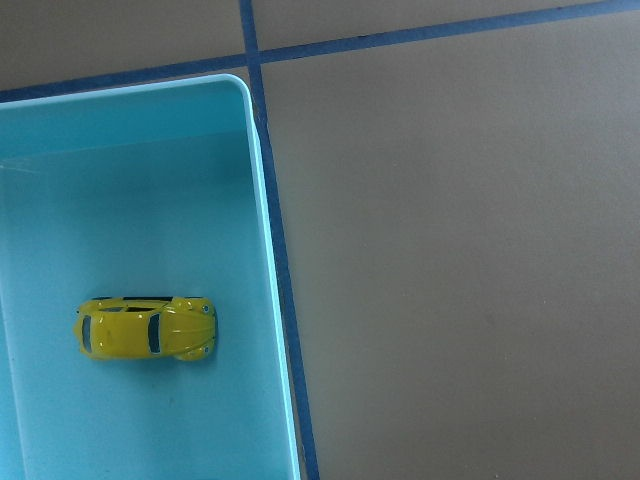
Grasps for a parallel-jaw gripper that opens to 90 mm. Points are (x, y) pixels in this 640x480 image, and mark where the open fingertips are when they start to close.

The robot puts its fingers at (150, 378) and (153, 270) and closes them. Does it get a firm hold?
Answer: Yes

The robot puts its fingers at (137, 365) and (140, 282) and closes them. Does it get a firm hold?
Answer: Yes

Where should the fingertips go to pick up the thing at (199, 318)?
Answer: [[145, 363], [147, 285]]

